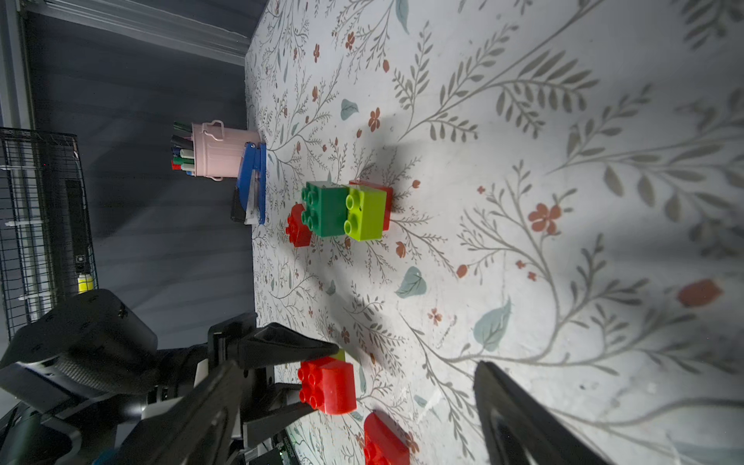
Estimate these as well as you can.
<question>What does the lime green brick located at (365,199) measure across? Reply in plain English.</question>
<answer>2.5 centimetres wide.</answer>
